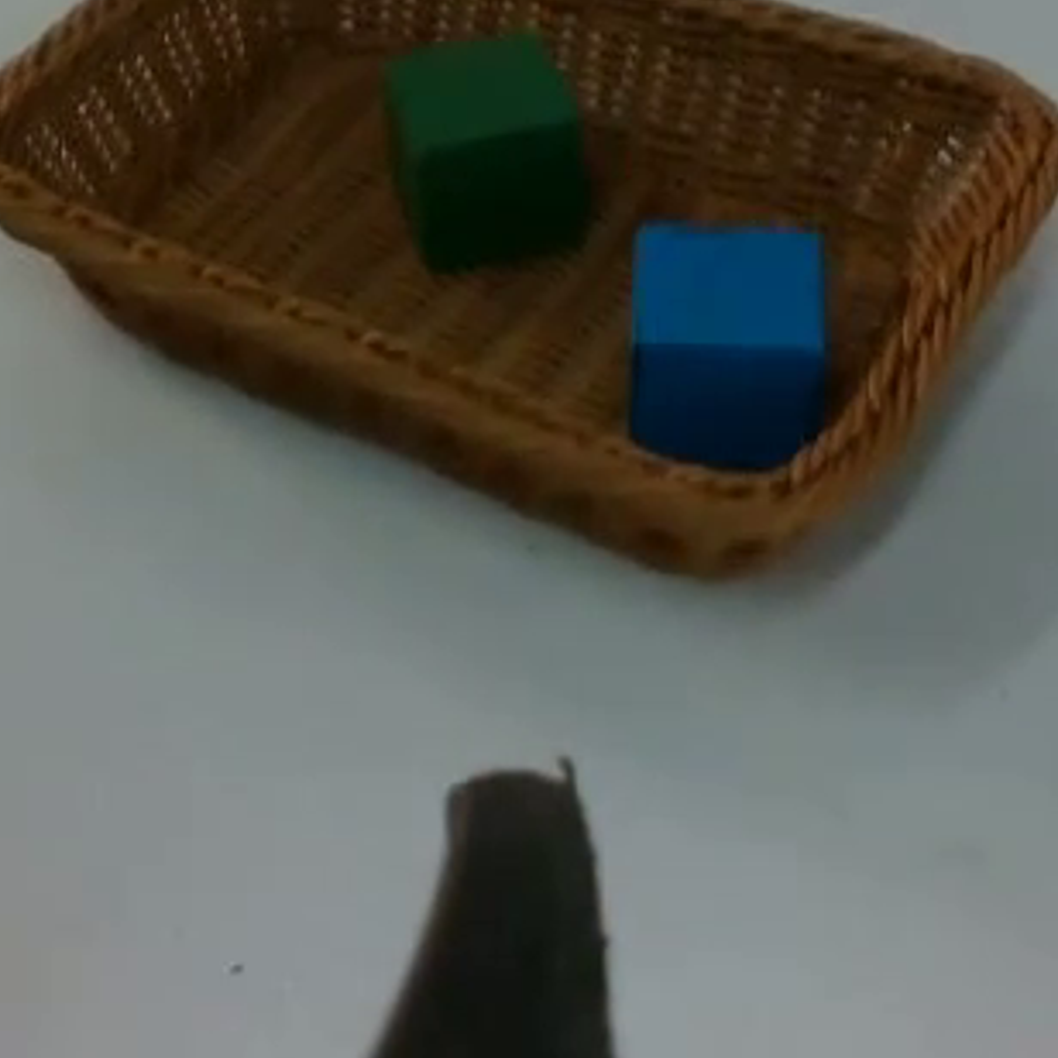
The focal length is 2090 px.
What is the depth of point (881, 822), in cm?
50.8
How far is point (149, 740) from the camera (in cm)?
54.2
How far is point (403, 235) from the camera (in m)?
0.658
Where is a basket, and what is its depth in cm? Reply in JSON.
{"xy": [187, 142], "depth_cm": 69.0}
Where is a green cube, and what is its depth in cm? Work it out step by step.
Location: (482, 115)
Endpoints: (471, 43), (505, 261)
Size in the image = √((505 - 471)² + (261 - 43)²) = 221 px
Actual size ≈ 6.7 cm
Depth = focal length × actual size / size in the image = 2090 × 6.7 / 221 = 63.4 cm
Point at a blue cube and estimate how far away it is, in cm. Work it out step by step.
Location: (726, 304)
Endpoints: (635, 344), (827, 351)
Size in the image = √((827 - 635)² + (351 - 344)²) = 192 px
Actual size ≈ 4.8 cm
Depth = focal length × actual size / size in the image = 2090 × 4.8 / 192 = 52.2 cm
